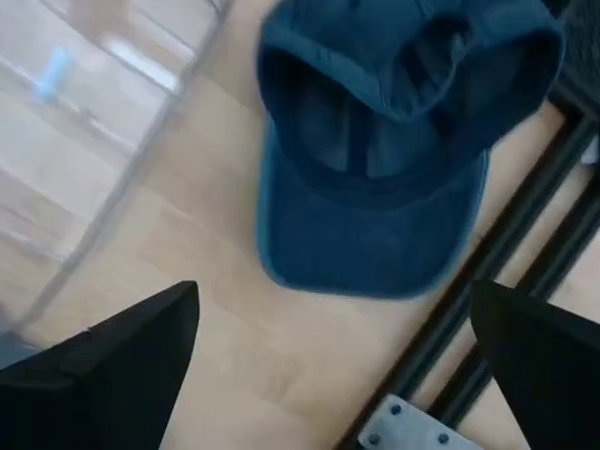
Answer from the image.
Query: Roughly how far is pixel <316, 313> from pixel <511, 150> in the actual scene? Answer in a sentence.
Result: The 3D distance between pixel <316, 313> and pixel <511, 150> comes to 217mm.
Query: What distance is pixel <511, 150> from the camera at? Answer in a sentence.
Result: In camera coordinates, pixel <511, 150> has a depth of 347mm.
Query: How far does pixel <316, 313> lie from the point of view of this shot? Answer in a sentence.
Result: Pixel <316, 313> sits 337mm from the camera.
